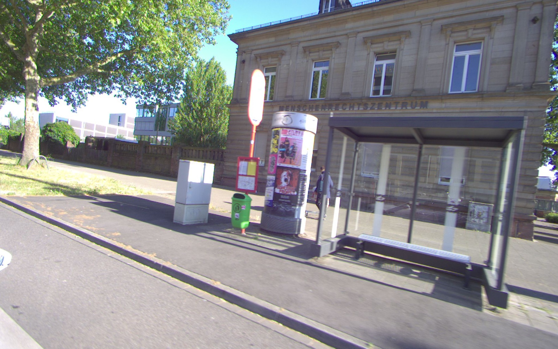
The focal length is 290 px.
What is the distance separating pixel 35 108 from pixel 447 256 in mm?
19356

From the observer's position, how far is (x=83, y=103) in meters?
28.2

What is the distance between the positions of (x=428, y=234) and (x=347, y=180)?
5755mm

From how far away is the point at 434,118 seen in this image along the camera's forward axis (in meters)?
4.11

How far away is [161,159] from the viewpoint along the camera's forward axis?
22.8 m

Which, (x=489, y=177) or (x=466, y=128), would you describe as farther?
(x=489, y=177)

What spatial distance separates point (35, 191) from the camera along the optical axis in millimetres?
8978

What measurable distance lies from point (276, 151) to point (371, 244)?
2.88 m

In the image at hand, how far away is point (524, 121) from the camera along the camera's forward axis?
141 inches

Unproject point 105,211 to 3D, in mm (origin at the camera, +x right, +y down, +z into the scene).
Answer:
(-4455, 728, 7330)

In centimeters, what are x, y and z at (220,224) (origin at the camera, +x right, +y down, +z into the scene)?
(-154, 104, 743)

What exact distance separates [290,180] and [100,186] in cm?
929

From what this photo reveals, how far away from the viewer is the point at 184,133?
36.2 meters

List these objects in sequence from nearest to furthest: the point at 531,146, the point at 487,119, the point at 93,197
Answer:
the point at 487,119
the point at 93,197
the point at 531,146

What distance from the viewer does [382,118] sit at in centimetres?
449

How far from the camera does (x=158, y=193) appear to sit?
477 inches

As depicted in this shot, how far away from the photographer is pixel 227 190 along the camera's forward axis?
16.8 meters

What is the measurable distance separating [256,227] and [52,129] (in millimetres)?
37324

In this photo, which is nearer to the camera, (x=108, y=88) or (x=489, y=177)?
(x=489, y=177)

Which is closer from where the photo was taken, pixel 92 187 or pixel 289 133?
pixel 289 133

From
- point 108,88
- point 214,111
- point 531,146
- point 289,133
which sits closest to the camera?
point 289,133

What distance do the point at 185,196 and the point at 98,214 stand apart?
2.32 meters

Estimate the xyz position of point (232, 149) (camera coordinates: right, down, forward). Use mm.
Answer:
(-3145, -2039, 18799)
